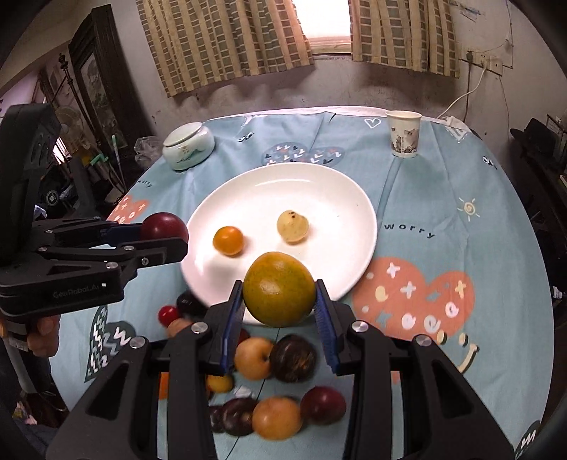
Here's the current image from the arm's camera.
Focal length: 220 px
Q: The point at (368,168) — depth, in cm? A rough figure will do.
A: 35 centimeters.
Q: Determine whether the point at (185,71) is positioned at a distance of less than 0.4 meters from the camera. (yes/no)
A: No.
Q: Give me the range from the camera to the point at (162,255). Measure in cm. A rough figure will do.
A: 13 centimeters.
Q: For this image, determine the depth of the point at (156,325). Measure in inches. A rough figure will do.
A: 9 inches.
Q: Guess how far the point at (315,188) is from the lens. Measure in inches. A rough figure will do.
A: 13 inches.
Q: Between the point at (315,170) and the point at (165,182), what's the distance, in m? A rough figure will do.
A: 0.36 meters.
